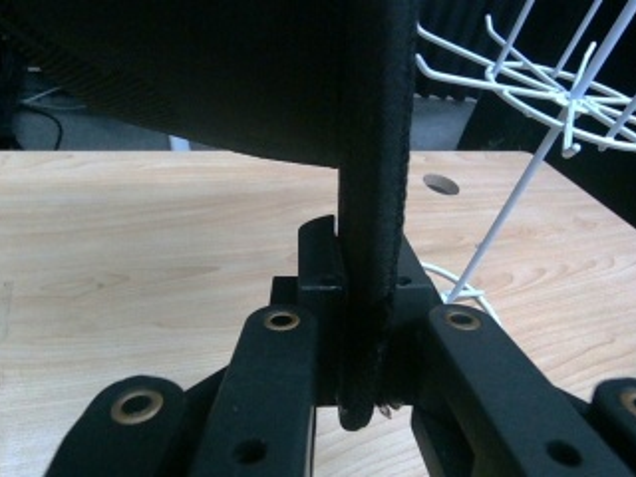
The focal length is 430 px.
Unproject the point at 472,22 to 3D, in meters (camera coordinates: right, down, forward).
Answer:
(0.771, -1.084, 2.177)

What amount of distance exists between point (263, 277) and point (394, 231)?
30.3 cm

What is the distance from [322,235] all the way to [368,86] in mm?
45

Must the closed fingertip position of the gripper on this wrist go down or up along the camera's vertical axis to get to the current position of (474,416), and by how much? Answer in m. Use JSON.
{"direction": "down", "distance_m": 0.029}

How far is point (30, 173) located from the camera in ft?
1.32

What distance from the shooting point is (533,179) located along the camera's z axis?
0.65 m

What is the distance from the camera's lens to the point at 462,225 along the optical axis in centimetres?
50.2

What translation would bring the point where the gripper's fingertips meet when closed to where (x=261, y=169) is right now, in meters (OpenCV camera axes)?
(-0.068, -0.075, 0.390)

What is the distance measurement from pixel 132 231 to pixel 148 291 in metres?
0.07

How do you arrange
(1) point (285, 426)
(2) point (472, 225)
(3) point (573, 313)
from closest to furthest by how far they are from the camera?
(1) point (285, 426) → (3) point (573, 313) → (2) point (472, 225)

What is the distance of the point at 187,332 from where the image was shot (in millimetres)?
309

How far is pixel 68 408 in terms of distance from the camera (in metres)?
0.25

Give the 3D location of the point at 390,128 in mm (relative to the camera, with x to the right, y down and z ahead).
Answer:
(11, -16, 64)

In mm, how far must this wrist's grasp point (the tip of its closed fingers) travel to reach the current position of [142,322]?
246

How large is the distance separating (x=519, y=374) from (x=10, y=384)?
29.5 centimetres

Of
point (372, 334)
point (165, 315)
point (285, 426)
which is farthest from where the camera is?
point (165, 315)

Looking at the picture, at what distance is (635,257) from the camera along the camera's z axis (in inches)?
20.99

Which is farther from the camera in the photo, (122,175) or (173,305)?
(122,175)

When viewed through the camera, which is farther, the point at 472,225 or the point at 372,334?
the point at 472,225

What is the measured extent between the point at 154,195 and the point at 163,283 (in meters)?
0.12

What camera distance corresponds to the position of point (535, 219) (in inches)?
21.67

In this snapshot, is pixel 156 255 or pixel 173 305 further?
pixel 156 255

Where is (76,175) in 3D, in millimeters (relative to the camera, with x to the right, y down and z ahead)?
(-237, -62, 415)

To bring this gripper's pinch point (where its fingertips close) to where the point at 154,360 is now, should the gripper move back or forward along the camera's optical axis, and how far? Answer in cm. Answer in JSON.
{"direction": "forward", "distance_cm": 17.9}

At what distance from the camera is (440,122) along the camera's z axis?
7.524 feet

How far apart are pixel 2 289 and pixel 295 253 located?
0.23 m

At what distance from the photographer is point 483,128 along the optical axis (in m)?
1.64
